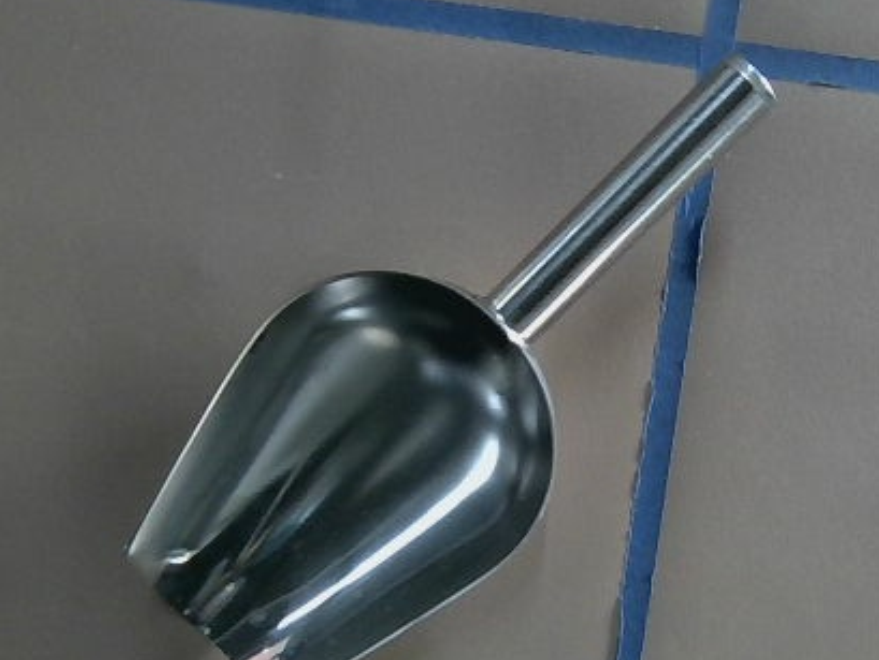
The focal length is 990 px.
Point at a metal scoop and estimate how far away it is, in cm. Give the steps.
Pixel: (364, 467)
Opposite edges: (199, 627), (755, 71)
Size in pixels = √((755 − 199)² + (627 − 71)²) = 786 px
True size ≈ 23.8 cm
Distance = focal length × true size ÷ size in pixels = 990 × 23.8 ÷ 786 = 30.0 cm
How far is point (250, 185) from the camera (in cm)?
32.0
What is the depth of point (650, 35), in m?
0.32
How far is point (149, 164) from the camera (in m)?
0.32
